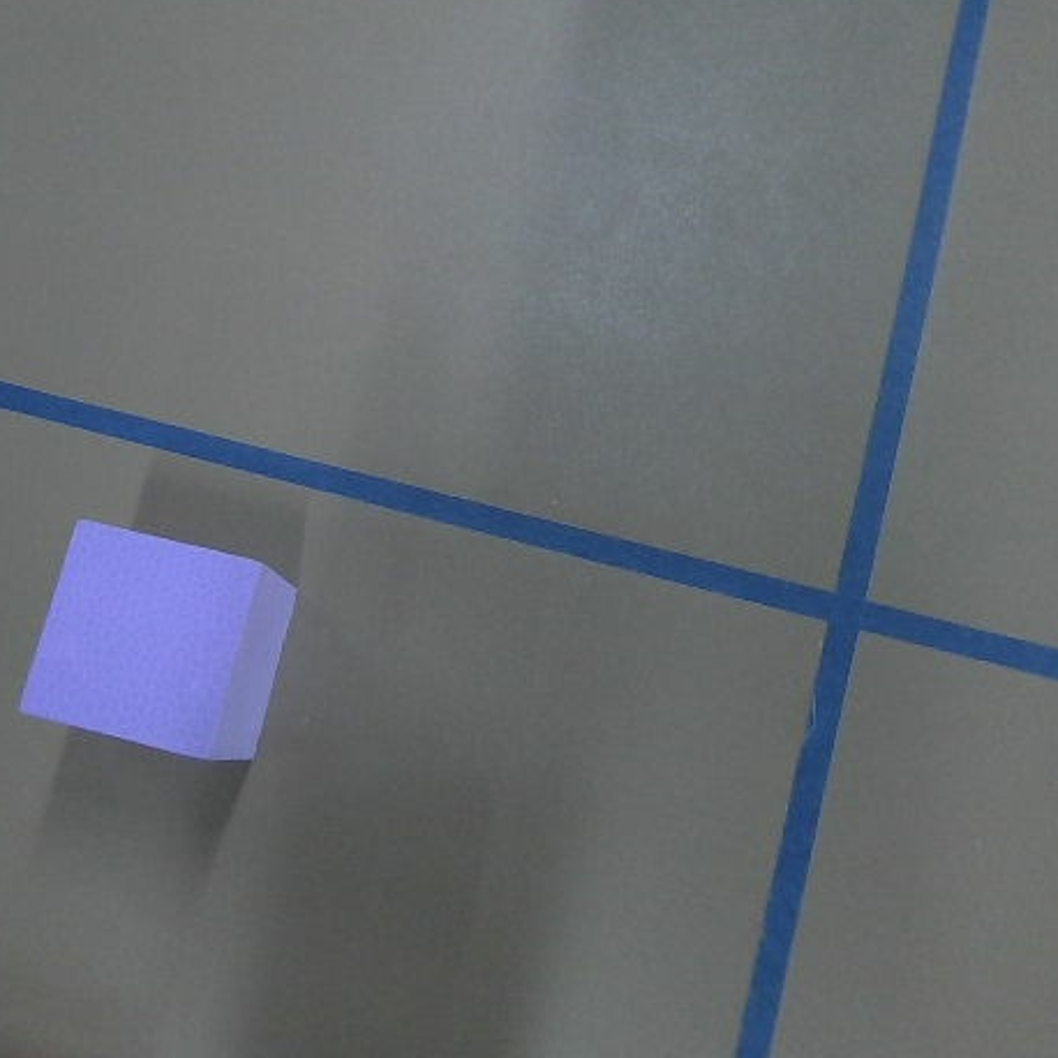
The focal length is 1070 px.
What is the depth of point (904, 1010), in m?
0.332
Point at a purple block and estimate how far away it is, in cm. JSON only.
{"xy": [160, 641], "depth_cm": 31.9}
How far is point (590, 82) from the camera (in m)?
0.410
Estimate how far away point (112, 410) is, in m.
0.402
